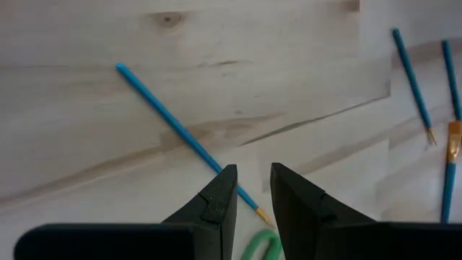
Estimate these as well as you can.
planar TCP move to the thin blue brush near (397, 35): 14.0 centimetres right, then 6.7 centimetres up.
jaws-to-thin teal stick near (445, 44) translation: 21.8 centimetres right, then 5.9 centimetres up, then 17.2 centimetres forward.
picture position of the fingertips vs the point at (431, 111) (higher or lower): Lower.
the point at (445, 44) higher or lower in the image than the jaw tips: Higher.
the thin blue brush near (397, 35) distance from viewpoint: 21.2 centimetres.
